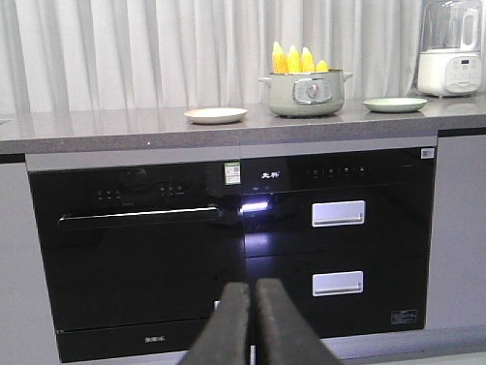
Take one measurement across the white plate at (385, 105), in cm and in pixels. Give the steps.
True span ≈ 17.9 cm
Edges: (364, 105), (424, 105)
Span in the image = 424 - 364 = 60 px
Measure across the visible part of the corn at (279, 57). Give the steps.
True span ≈ 9.0 cm
Edges: (279, 44), (279, 73)
Span in the image = 73 - 44 = 29 px
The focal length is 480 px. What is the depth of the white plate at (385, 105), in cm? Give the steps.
Depth = focal length · true span / span in the image = 480 · 17.9 / 60 = 143.2 cm
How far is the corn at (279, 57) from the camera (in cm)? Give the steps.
Depth = focal length · true span / span in the image = 480 · 9.0 / 29 = 149.0 cm
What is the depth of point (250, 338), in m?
0.097
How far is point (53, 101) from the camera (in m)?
1.907
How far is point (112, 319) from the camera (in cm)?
147.1
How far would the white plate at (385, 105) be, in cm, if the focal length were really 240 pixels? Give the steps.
Depth = focal length · true span / span in the image = 240 · 17.9 / 60 = 71.6 cm
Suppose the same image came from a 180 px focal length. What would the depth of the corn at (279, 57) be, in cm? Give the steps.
Depth = focal length · true span / span in the image = 180 · 9.0 / 29 = 55.9 cm
